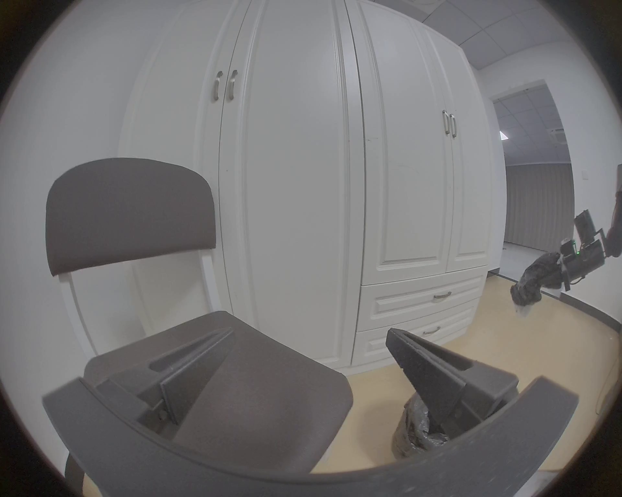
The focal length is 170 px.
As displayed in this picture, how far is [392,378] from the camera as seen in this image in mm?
567

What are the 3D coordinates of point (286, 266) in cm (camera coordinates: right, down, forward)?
(-6.8, 4.6, 45.9)

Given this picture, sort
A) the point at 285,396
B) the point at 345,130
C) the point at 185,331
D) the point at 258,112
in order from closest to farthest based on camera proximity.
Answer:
the point at 285,396, the point at 185,331, the point at 258,112, the point at 345,130

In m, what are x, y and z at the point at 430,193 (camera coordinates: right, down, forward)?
(0.410, -0.192, 0.485)

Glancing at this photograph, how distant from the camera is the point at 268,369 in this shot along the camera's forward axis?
22.1cm

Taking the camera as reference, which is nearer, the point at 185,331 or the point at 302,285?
the point at 185,331

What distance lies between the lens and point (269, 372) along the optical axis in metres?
0.214

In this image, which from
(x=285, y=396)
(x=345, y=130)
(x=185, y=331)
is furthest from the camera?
(x=345, y=130)

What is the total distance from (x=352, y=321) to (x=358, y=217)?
34.4 cm

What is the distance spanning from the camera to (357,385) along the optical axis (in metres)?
0.557

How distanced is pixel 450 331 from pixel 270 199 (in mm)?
1040

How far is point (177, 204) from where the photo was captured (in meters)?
0.294

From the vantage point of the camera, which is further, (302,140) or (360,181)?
(360,181)

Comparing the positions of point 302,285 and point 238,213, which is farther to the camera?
point 302,285

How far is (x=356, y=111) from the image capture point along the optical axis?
39.3 cm

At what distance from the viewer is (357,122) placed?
0.401 metres

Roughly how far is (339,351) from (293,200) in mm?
541

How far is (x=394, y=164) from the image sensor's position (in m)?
0.445

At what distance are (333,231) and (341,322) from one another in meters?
0.303

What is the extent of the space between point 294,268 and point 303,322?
18.5 cm

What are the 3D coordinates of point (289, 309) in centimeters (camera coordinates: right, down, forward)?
(-6.6, 18.2, 48.8)

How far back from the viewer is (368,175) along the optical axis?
1.446 ft

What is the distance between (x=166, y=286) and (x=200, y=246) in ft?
0.763
